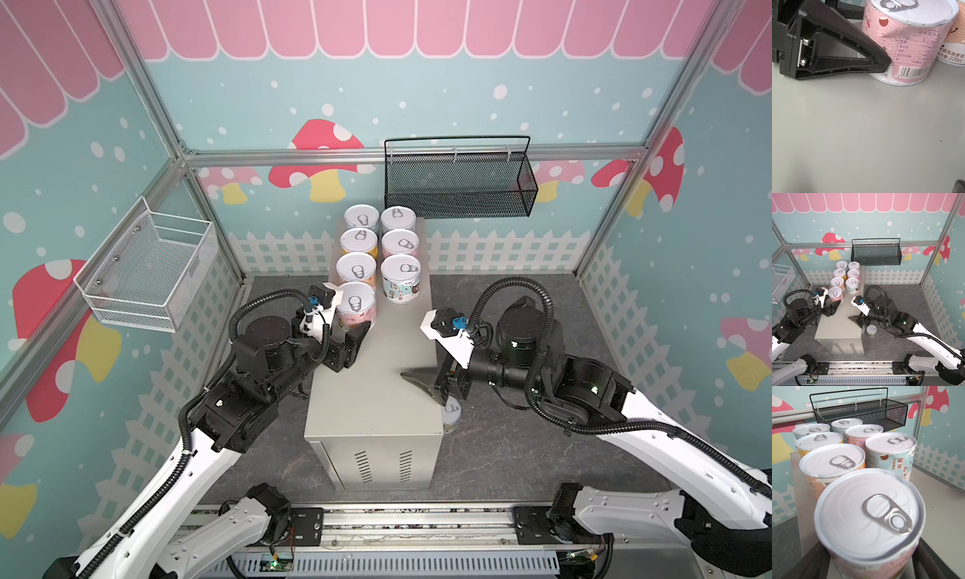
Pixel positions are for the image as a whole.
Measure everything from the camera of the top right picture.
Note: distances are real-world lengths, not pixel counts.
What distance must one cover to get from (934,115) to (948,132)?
1.6 cm

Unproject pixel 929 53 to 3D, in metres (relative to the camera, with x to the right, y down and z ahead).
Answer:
(0.048, -0.033, 0.167)

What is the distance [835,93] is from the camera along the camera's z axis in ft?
0.57

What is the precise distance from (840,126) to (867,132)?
0.02 meters

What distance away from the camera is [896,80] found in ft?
0.61

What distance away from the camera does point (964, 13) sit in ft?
0.60

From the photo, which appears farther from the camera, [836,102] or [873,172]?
[836,102]

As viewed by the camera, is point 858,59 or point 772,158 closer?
point 772,158

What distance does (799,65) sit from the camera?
161mm

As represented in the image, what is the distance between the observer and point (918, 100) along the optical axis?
0.18m

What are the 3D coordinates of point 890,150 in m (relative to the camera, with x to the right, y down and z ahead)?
(0.015, 0.035, 0.150)

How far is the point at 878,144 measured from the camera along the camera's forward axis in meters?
0.15

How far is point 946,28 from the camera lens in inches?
6.18

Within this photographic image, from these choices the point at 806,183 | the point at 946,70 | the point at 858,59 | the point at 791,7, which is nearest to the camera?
the point at 806,183

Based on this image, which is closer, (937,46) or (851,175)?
(851,175)

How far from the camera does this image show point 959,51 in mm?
208

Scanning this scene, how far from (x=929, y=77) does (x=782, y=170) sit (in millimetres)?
148

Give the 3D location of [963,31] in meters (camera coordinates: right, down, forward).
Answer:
(0.087, -0.057, 0.193)

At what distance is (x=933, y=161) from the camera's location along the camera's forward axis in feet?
0.50

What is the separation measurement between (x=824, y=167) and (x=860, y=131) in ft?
0.12

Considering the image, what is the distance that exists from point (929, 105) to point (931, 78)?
0.03 m

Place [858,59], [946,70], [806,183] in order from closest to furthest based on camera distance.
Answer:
1. [806,183]
2. [858,59]
3. [946,70]
